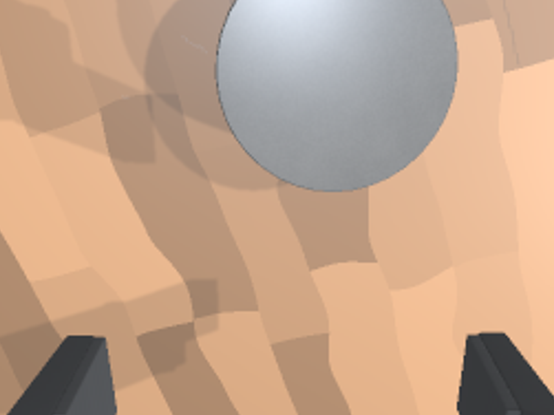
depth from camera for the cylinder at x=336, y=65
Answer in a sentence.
In camera coordinates, the cylinder at x=336, y=65 has a depth of 156 mm.
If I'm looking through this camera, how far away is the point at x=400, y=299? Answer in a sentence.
The camera is separated from the point at x=400, y=299 by 209 mm.
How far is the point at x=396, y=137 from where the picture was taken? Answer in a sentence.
The estimated depth of the point at x=396, y=137 from the camera is 162 mm.
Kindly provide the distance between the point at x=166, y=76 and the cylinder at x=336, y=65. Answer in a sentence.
In the real scene, the point at x=166, y=76 and the cylinder at x=336, y=65 are separated by 54 mm, point to point.
